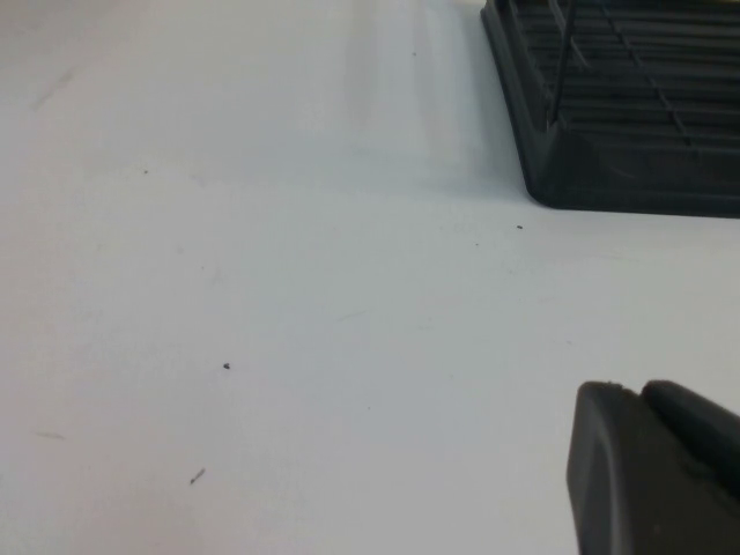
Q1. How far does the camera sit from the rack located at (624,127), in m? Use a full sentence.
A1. The depth of the rack located at (624,127) is 0.39 m.

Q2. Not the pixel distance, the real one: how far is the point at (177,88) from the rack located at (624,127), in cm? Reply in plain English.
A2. Straight-line distance, the point at (177,88) to the rack located at (624,127): 30 cm.

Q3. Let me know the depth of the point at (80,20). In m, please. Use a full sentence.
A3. Measured from the camera, the point at (80,20) is 0.60 m away.

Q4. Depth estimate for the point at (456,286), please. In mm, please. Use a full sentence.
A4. Seen from the camera, the point at (456,286) lies at a depth of 344 mm.

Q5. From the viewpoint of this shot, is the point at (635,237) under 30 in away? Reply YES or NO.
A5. YES

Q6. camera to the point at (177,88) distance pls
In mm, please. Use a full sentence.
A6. The point at (177,88) appears at a camera distance of 501 mm.

